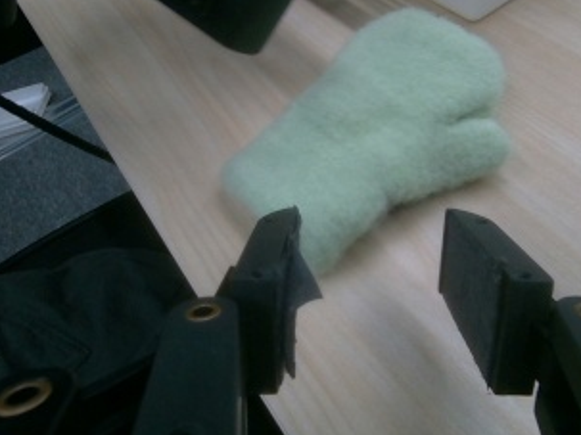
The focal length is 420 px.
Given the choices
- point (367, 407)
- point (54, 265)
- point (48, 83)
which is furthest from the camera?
point (48, 83)

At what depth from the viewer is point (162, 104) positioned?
0.661ft

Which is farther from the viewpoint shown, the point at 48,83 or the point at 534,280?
the point at 48,83

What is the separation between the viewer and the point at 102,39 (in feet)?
0.780

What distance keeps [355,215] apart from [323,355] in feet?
0.146

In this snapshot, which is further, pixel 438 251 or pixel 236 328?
pixel 438 251

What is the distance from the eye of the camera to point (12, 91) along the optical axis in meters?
1.270

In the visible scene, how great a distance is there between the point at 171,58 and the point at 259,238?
6.51 inches

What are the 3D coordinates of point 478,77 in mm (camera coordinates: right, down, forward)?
(66, -49, 140)

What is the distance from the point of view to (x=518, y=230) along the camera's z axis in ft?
0.443

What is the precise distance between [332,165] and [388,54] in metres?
0.052

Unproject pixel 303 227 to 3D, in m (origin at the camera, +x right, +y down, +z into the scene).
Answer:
(0.005, 0.003, 0.135)

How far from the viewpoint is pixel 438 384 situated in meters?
0.117

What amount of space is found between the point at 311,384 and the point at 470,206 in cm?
8.1

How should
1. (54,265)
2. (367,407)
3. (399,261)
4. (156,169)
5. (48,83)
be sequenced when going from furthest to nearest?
(48,83), (54,265), (156,169), (399,261), (367,407)

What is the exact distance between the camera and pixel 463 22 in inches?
7.60

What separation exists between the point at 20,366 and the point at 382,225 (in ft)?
0.708

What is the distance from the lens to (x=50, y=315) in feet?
0.892

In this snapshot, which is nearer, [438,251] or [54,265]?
[438,251]

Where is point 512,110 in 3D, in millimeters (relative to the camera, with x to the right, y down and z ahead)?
(91, -44, 161)

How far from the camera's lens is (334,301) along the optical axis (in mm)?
136

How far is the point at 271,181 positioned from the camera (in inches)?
5.79

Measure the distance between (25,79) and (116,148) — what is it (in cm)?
134.5
